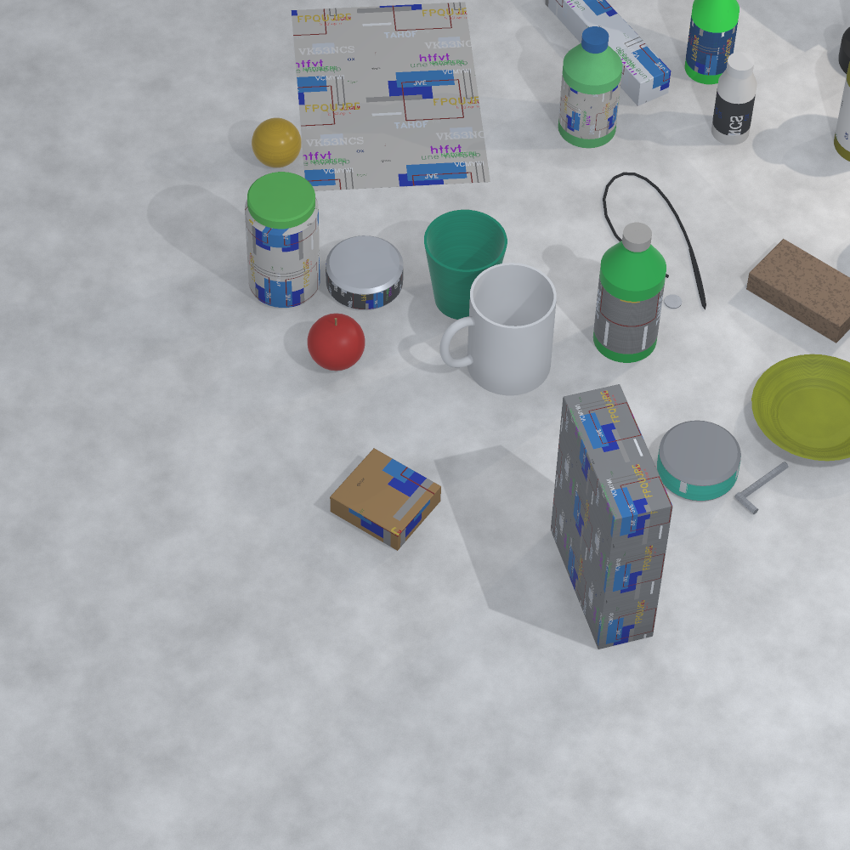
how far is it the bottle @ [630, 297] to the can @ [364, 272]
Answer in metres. 0.30 m
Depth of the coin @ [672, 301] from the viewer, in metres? 2.91 m
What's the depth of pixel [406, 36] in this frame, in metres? 3.17 m
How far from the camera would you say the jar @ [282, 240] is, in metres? 2.81 m
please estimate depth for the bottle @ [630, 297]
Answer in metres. 2.78 m
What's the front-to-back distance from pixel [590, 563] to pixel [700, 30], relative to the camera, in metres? 0.48 m
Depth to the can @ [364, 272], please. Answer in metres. 2.89 m
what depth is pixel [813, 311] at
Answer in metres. 2.87 m
